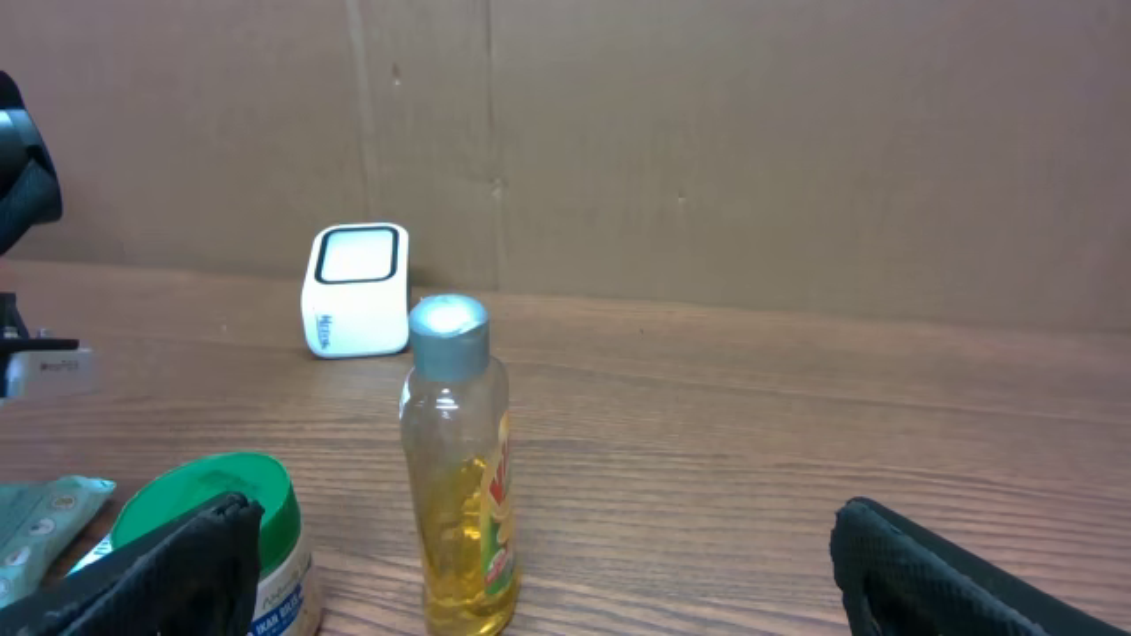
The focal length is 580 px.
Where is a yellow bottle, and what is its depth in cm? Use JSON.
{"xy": [453, 396], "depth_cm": 22.5}
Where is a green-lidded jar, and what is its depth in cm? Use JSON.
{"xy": [250, 474], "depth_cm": 25.3}
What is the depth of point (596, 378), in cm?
48.8
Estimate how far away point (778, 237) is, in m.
0.581
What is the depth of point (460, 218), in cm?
63.1
